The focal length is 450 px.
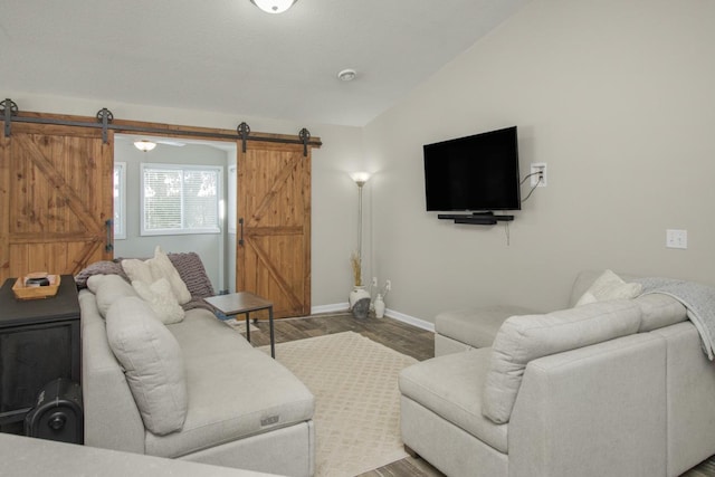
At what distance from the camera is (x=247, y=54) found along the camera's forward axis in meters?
3.94

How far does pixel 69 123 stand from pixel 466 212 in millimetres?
3893

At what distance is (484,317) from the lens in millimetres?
3461

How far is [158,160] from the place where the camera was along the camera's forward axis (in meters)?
6.90

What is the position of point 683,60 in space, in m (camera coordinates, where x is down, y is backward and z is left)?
(-1.08, -2.74, -1.99)

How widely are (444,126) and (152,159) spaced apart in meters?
4.62

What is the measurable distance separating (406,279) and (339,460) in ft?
10.0

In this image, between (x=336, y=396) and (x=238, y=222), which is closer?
(x=336, y=396)

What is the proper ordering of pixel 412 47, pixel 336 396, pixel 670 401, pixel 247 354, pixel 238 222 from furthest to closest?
pixel 238 222
pixel 412 47
pixel 336 396
pixel 247 354
pixel 670 401

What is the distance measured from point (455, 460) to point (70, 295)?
2173mm

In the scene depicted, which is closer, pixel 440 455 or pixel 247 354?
pixel 440 455

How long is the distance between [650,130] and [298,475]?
2941mm

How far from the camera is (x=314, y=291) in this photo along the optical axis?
5730mm

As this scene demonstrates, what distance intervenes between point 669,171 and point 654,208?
9.7 inches

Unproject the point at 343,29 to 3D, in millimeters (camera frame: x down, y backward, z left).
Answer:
(-1727, -3709, 115)

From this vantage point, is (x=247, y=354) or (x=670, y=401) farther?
(x=247, y=354)

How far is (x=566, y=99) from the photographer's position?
3422 mm

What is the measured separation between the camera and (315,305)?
18.8ft

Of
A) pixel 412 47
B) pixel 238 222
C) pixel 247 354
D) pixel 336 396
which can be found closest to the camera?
pixel 247 354

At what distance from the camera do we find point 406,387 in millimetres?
2336

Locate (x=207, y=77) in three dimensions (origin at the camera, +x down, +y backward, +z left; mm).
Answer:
(-1526, -4254, 1425)

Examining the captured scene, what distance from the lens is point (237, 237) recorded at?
5.24m

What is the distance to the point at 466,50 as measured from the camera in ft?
14.1
